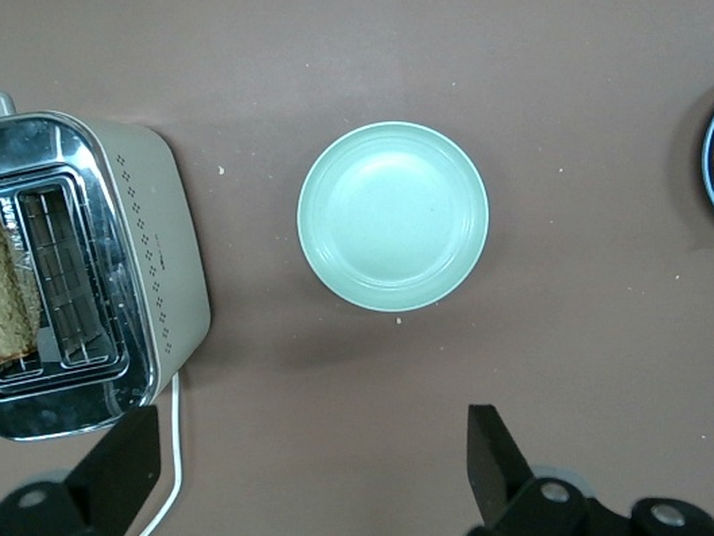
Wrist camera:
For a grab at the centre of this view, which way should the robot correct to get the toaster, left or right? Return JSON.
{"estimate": "left"}
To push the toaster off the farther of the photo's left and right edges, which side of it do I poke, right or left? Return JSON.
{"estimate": "left"}
